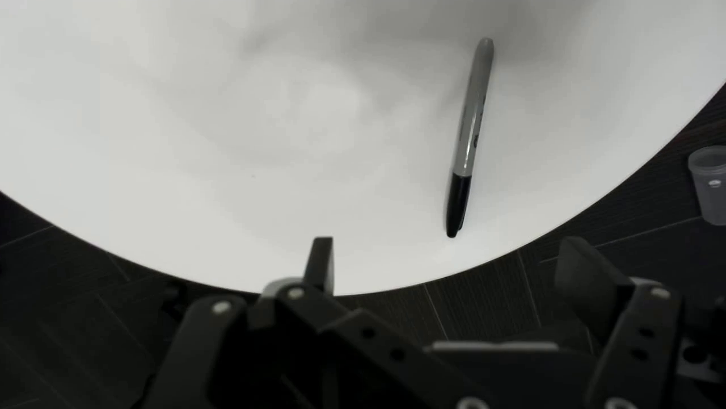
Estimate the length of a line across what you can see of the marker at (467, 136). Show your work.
Real size ≈ 13.6 cm
Opposite edges: (449, 237), (486, 37)
Size in the image = √((486 - 449)² + (237 - 37)²) = 203 px
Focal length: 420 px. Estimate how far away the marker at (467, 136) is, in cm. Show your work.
Distance from the camera = focal length · real size / size in the image = 420 · 13.6 / 203 = 28.1 cm
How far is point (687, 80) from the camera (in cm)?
25.6
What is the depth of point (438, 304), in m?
1.250
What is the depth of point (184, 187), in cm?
30.3
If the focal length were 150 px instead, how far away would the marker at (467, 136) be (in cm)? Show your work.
Distance from the camera = focal length · real size / size in the image = 150 · 13.6 / 203 = 10.0 cm
